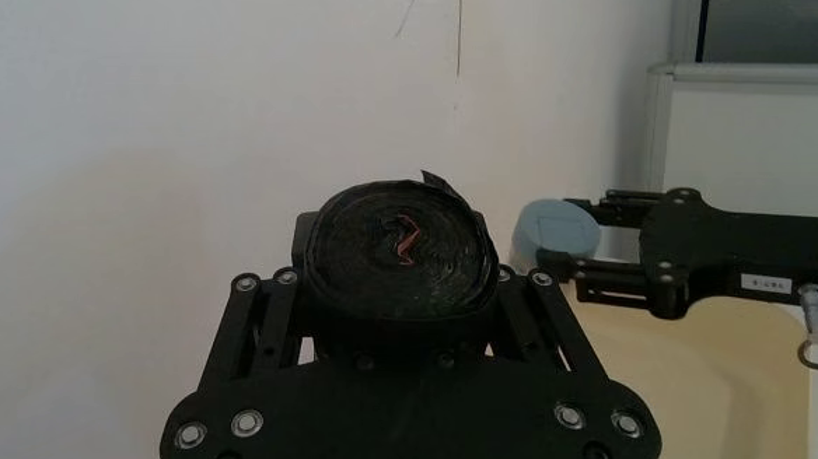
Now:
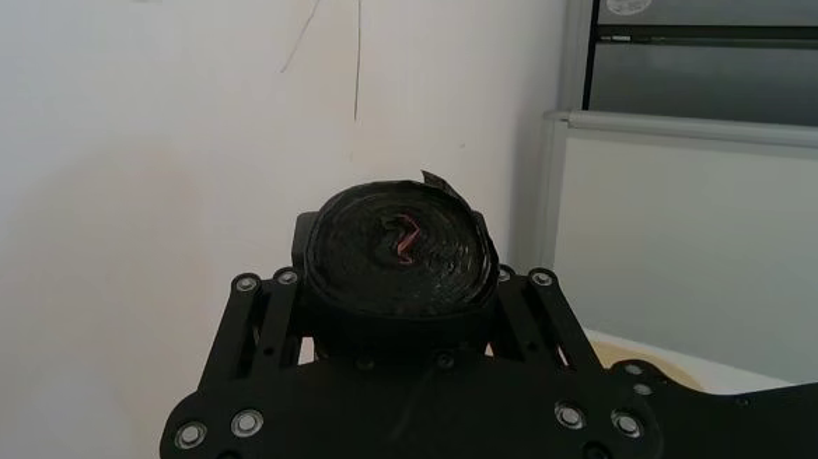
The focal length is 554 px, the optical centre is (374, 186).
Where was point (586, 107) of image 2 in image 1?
[699, 58]
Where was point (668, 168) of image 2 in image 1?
[787, 119]
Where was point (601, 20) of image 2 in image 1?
out of view
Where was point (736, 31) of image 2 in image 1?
out of view
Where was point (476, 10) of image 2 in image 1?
out of view
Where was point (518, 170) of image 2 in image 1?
[622, 127]
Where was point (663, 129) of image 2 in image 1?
[781, 78]
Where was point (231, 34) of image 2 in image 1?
[356, 11]
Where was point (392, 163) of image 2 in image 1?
[493, 118]
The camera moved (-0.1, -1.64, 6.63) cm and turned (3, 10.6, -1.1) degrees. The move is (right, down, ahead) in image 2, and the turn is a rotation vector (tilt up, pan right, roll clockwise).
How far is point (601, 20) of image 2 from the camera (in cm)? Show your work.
In image 1: out of view, so can't triangulate
Depth by eye ≈ 119.6 cm
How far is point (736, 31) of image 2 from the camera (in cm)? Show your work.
In image 1: out of view, so can't triangulate
Depth by eye ≈ 106.7 cm
